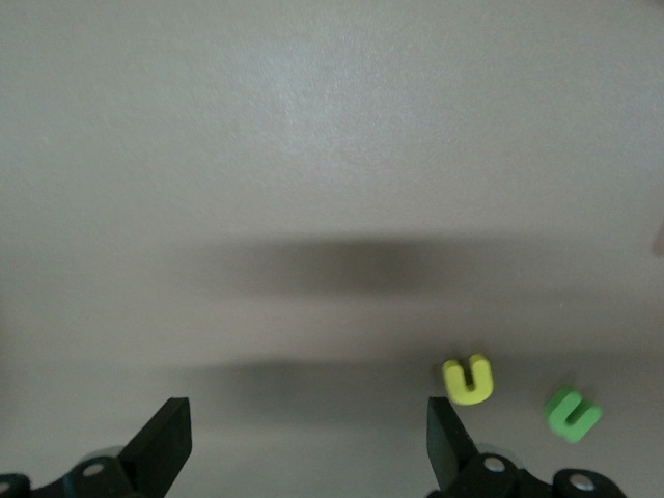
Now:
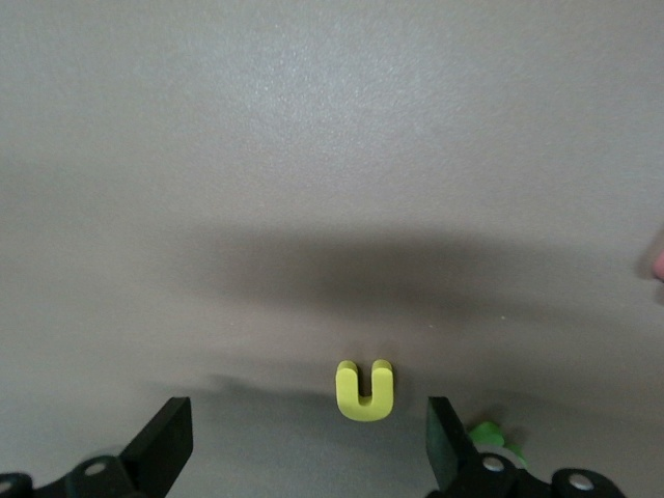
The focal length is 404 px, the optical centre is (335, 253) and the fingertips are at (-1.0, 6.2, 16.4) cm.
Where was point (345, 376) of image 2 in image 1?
[453, 372]
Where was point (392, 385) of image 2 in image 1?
[490, 372]
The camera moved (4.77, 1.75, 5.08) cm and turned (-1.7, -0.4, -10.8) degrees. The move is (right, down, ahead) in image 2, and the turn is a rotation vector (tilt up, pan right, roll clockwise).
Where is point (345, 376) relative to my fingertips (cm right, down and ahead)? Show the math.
Same point in image 1: (453, 372)
Lens distortion: small
Without the rotation = (453, 372) rotated by (1.7, 0.4, 10.8) degrees = (432, 379)
Disparity in x = 432 - 345 = 87 px
Pixels from centre = 432 - 335 = 97 px
Depth = (focal length * move right - pixels from centre * move ahead) / disparity = (404 * 4.77 - 97 * 5.08) / 87 = (1927.08 - 492.76) / 87 = 1434.32 / 87 = 16.5 cm
Right of the camera = (x - centre x) * depth / focal length = (345 - 335) * 16.5 / 404 = 0.4 cm
Down from the camera = (y - centre y) * depth / focal length = (376 - 253) * 16.5 / 404 = 5.0 cm
From the fingertips = (right, down, depth) - fingertips = (0.4, 5.0, 16.5) - (-1.0, 6.2, 16.4) = (1.4, -1.2, 0.1) cm
Between the fingers? maybe
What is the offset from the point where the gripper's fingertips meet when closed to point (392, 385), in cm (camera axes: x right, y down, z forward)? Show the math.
Same point in image 1: (490, 372)
Lens distortion: small
Without the rotation = (490, 372) rotated by (1.7, 0.4, 10.8) degrees = (468, 386)
Disparity in x = 468 - 392 = 76 px
Pixels from centre = 468 - 335 = 133 px
Depth = (focal length * move right - pixels from centre * move ahead) / disparity = (404 * 4.77 - 133 * 5.08) / 76 = (1927.08 - 675.64) / 76 = 1251.44 / 76 = 16.5 cm
Right of the camera = (x - centre x) * depth / focal length = (392 - 335) * 16.5 / 404 = 2.3 cm
Down from the camera = (y - centre y) * depth / focal length = (385 - 253) * 16.5 / 404 = 5.4 cm
From the fingertips = (right, down, depth) - fingertips = (2.3, 5.4, 16.5) - (-1.0, 6.2, 16.4) = (3.3, -0.8, 0.1) cm
Between the fingers? maybe
